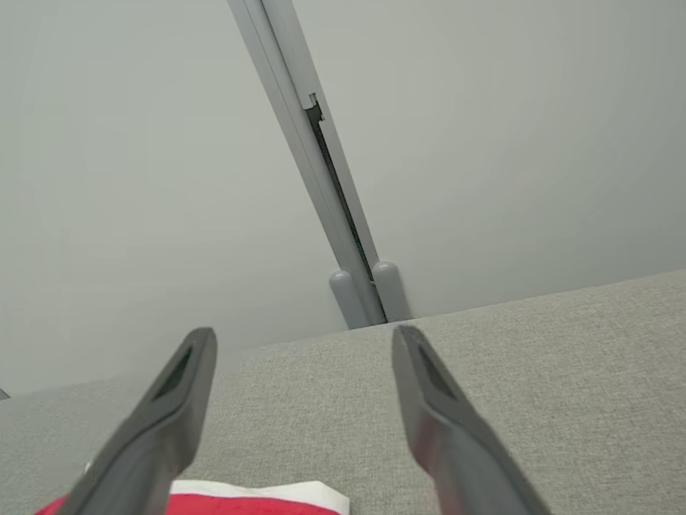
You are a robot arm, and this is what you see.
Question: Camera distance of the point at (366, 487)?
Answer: 257 millimeters

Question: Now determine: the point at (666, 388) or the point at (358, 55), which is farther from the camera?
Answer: the point at (358, 55)

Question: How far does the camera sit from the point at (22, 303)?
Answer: 852 millimeters

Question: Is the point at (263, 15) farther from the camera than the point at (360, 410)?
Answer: yes

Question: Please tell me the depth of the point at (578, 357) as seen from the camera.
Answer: 297 millimeters

